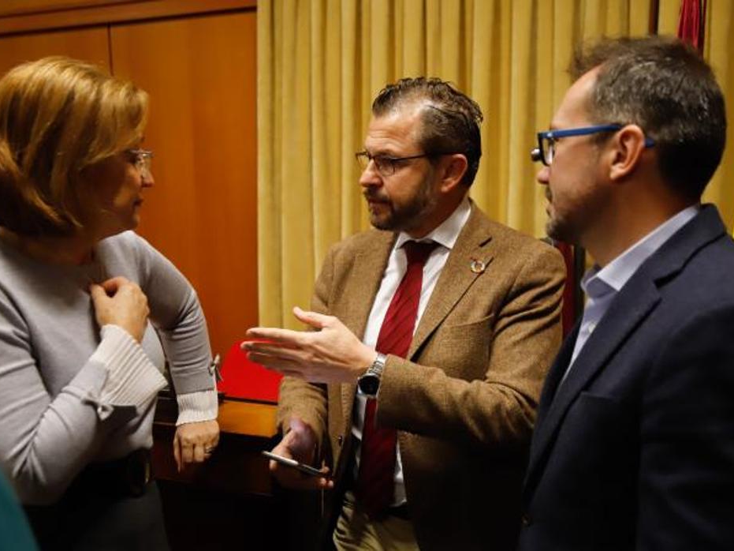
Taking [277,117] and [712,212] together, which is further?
[277,117]

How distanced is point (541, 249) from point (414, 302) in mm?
336

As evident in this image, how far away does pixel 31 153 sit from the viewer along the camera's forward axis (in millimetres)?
1193

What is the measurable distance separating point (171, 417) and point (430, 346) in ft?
3.80

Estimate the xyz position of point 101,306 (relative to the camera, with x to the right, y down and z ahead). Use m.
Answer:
(-0.53, 0.06, 1.30)

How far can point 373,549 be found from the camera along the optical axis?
162cm

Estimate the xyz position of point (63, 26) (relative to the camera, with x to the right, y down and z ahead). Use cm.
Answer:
(-143, -118, 310)

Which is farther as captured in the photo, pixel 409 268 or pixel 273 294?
pixel 273 294

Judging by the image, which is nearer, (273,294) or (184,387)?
(184,387)

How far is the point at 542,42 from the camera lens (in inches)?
93.5

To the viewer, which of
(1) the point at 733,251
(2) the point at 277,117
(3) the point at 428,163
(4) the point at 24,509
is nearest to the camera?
(1) the point at 733,251

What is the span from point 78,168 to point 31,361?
36 centimetres

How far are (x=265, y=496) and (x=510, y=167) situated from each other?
4.85 feet

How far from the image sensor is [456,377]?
4.91ft

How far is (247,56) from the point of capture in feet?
9.44

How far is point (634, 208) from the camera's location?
107cm

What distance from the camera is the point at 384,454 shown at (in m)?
1.56

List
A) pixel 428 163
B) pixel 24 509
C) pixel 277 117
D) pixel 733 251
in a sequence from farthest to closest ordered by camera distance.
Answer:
pixel 277 117, pixel 428 163, pixel 24 509, pixel 733 251

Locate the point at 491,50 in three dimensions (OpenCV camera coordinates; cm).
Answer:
(47, -85, 244)

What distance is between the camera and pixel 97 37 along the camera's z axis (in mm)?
3082

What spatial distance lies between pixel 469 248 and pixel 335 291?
403 millimetres

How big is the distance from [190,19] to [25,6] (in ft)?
2.90

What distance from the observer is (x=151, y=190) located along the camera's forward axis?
3.16m
